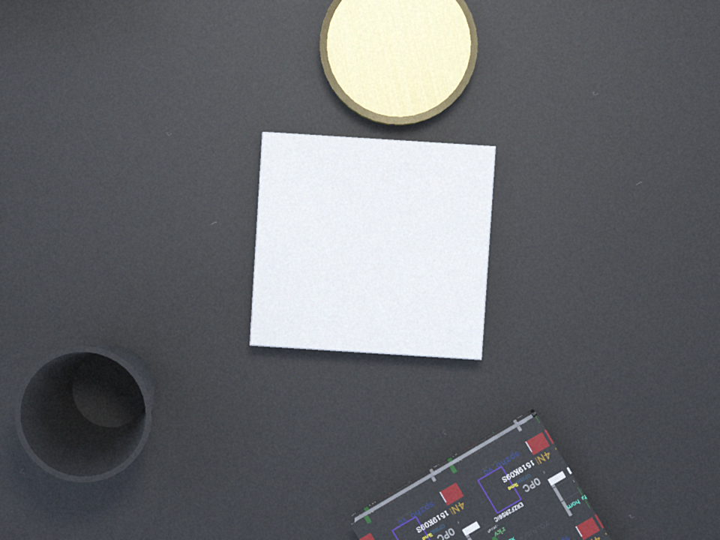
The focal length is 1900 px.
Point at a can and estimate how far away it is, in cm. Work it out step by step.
Pixel: (398, 56)
Edge pixels: (322, 62), (475, 62)
Span in pixels = 475 - 322 = 153 px
Physical span ≈ 8.2 cm
Depth = focal length * physical span / span in pixels = 1900 * 8.2 / 153 = 101.8 cm
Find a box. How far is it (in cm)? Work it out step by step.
Pixel: (372, 245)
Edge pixels: (255, 238), (488, 253)
Span in pixels = sqrt((488 - 255)^2 + (253 - 238)^2) = 233 px
Physical span ≈ 12.6 cm
Depth = focal length * physical span / span in pixels = 1900 * 12.6 / 233 = 102.7 cm
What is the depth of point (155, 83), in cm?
105.5
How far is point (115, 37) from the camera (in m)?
1.053
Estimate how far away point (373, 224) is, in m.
1.029
